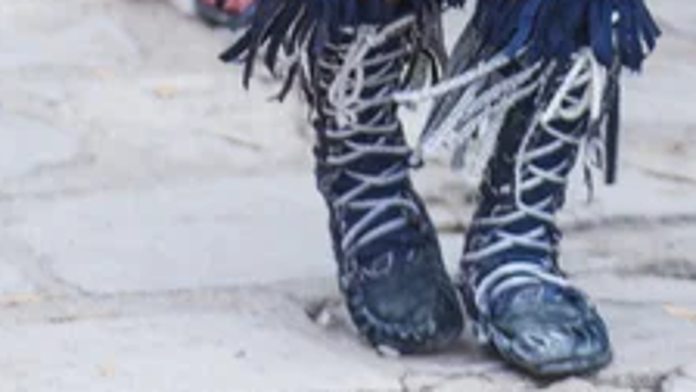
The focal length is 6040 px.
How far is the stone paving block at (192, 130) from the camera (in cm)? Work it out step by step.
Edges: (80, 122), (299, 124)
Actual size ≈ 20.2 cm
Apparent size = √((299 - 80)² + (124 - 122)²) = 219 px
Depth = focal length × actual size / apparent size = 6040 × 20.2 / 219 = 557.1 cm
